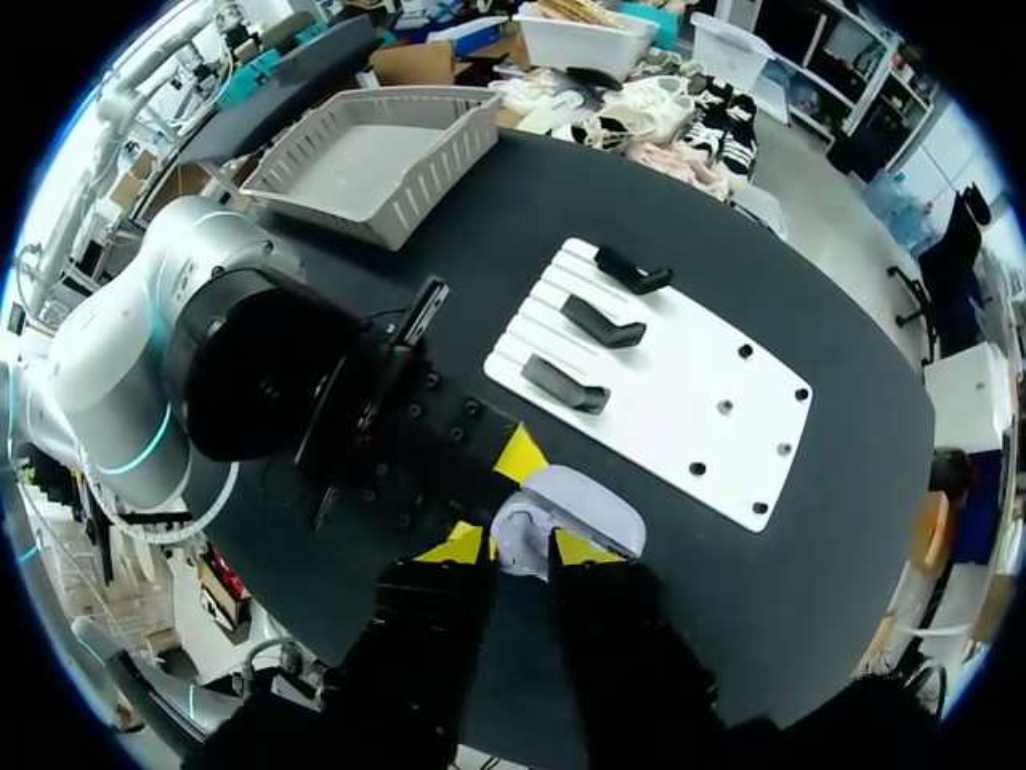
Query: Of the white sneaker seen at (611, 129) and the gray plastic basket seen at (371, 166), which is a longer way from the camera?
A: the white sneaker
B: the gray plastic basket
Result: A
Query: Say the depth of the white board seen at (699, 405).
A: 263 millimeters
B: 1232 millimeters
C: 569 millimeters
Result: A
